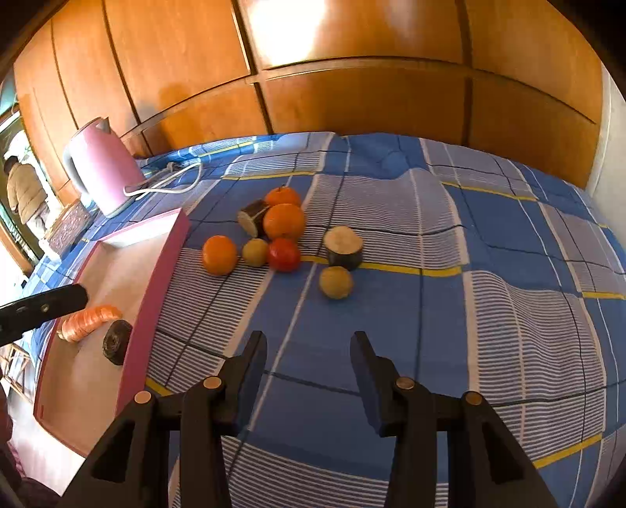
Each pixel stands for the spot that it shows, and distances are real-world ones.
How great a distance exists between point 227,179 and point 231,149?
0.517 ft

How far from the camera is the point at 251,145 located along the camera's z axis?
17.79 inches

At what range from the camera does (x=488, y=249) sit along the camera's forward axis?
0.19 m

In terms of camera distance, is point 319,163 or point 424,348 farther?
point 319,163

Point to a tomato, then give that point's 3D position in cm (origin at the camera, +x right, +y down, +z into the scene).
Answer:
(284, 254), at (-2.0, -1.5, 20.3)

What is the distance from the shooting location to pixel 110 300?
0.736 feet

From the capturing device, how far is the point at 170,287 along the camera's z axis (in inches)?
8.92

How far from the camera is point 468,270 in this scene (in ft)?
0.54

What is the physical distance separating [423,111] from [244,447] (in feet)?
1.69

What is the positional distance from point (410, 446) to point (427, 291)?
148 millimetres

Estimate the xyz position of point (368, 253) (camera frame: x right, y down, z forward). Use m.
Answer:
(0.055, -0.018, 0.214)

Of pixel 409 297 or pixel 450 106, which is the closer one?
pixel 409 297

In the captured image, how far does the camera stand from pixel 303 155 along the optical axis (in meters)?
0.34

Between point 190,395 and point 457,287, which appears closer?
point 190,395

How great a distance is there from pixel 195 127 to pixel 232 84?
5.75 inches

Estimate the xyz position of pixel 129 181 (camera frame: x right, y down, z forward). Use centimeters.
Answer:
(-41.4, -21.0, 41.6)

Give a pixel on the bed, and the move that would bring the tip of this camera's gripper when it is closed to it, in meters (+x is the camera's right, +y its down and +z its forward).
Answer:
[450,312], offset (0.105, -0.006, 0.027)

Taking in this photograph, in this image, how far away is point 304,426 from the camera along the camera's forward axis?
12.4cm

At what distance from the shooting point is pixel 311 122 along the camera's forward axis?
403 millimetres
